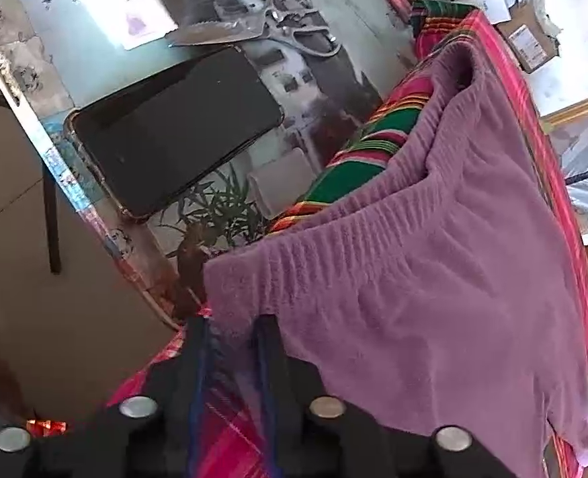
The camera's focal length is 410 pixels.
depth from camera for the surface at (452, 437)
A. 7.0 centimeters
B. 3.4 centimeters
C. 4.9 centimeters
A

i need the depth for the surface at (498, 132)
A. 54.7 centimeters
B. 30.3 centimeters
B

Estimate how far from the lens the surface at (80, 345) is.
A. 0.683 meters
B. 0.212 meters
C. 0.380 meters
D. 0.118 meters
A

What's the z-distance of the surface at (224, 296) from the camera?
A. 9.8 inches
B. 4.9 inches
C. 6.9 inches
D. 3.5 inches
B

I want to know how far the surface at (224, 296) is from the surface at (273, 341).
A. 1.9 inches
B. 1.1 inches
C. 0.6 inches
B

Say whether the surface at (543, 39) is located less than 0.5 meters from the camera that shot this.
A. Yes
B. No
B

